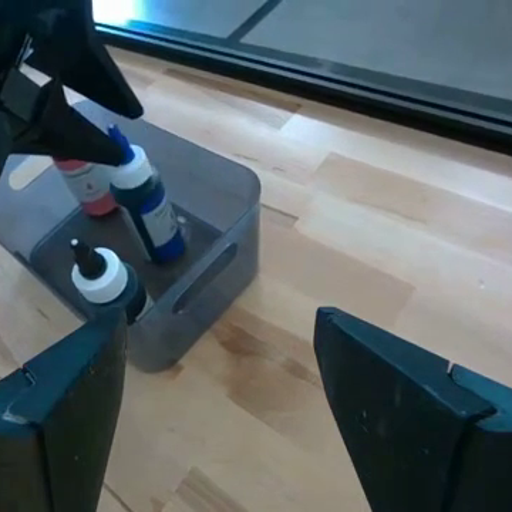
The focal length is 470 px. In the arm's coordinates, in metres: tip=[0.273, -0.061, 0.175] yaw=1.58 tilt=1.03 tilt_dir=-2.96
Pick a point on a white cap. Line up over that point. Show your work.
White cap: at (101, 278)
Spot straight below the gripper: (304, 485)
Gap right in the image ≈ -0.083 m
Gap up in the image ≈ 0.087 m
Image right, in the arm's axes = (cos(yaw), sin(yaw)) = (cos(1.58), sin(1.58)) = (-0.009, 1.000)
Image up, in the arm's axes = (-sin(yaw), cos(yaw)) = (-1.000, -0.009)
Move = gap right × image right + gap up × image up = -0.083 × (-0.009, 1.000) + 0.087 × (-1.000, -0.009) = (-0.086, -0.084) m
Goal = tip + move = (0.273, -0.061) + (-0.086, -0.084) = (0.187, -0.145) m
Length of the move = √((-0.086)² + (-0.084)²) = 0.120 m
Lined up already (within 0.02 m)? 0.120 ≥ 0.02, so no
